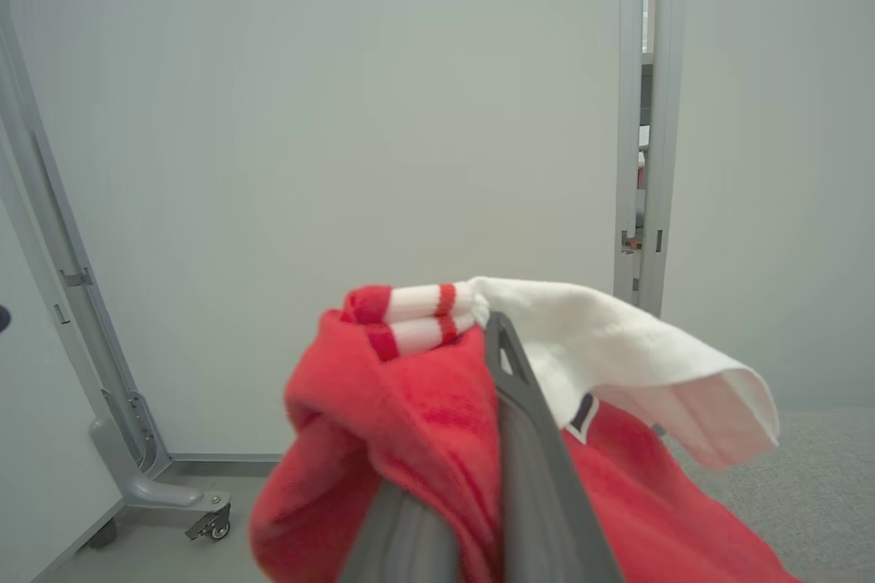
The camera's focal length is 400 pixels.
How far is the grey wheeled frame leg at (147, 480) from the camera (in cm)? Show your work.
True span ≈ 26.3 cm
Opposite edges: (97, 448), (227, 530)
Apparent span = √((227 − 97)² + (530 − 448)²) = 154 px
Distance = focal length × true span / apparent span = 400 × 26.3 / 154 = 68.3 cm
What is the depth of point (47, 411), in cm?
57.4
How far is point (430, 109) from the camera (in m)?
0.567
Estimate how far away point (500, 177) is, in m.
0.590
